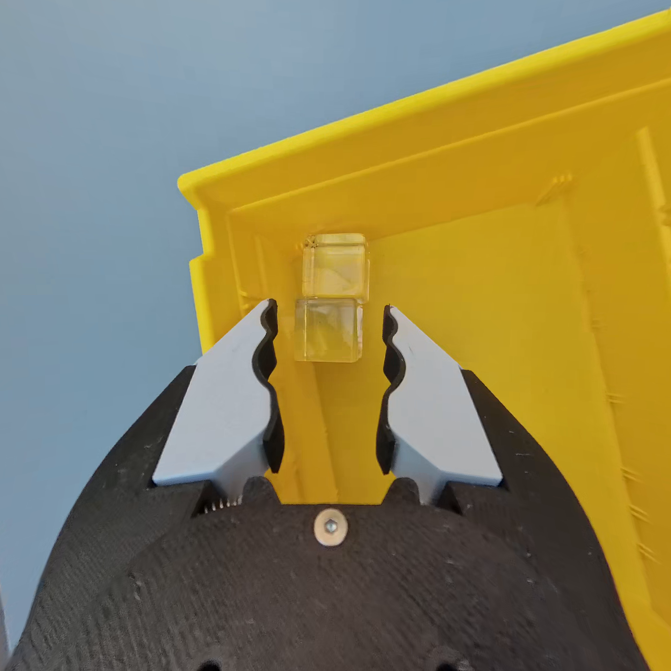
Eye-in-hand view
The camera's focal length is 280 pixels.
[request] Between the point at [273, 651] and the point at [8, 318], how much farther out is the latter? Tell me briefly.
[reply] 9.1 in more distance.
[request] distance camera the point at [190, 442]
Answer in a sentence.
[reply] I'd say 2.7 in.
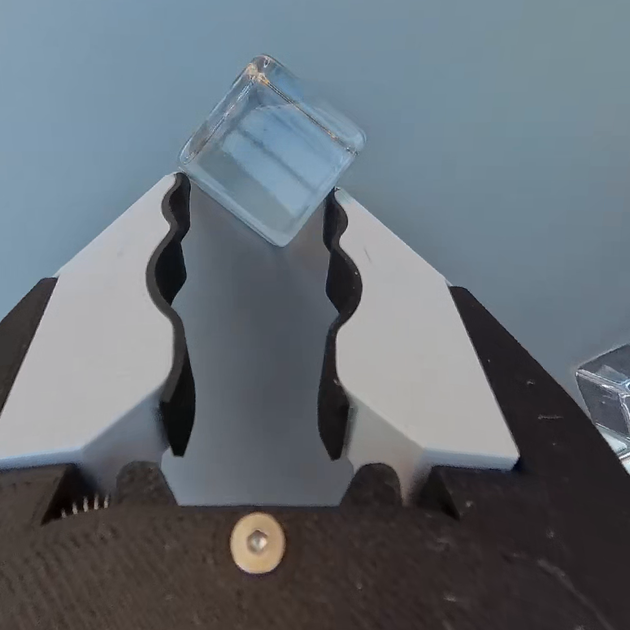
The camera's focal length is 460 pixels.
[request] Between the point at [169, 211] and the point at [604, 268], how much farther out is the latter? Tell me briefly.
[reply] 2.6 in more distance.
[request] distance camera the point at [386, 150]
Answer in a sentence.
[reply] I'd say 6.1 in.
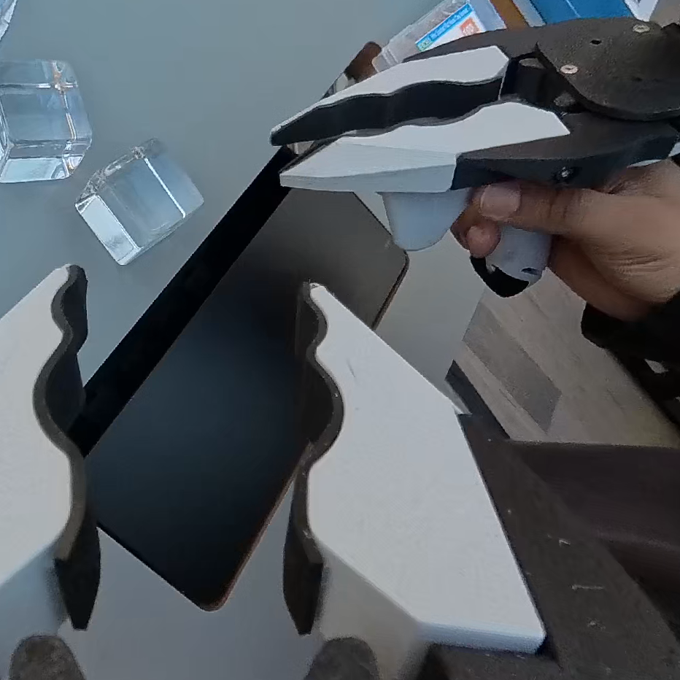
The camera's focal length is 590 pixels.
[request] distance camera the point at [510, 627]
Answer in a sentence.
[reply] I'd say 2.7 in.
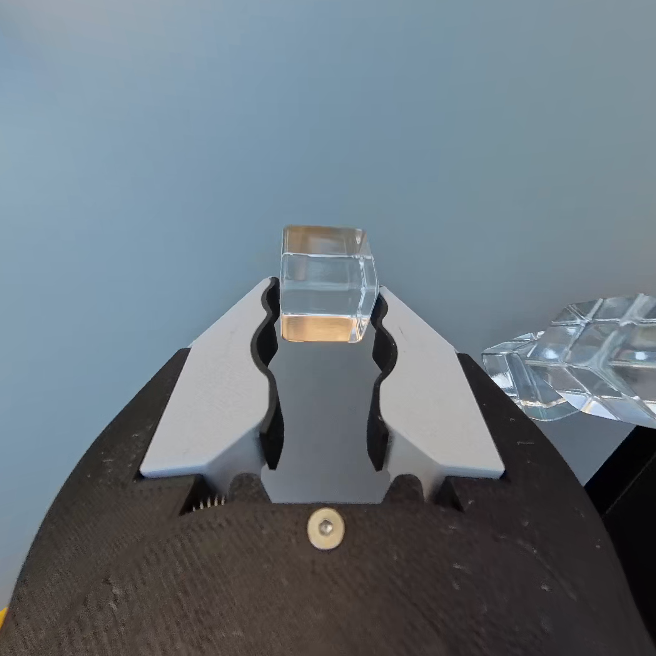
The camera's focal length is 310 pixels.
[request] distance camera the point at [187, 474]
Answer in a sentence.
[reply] I'd say 2.5 in.
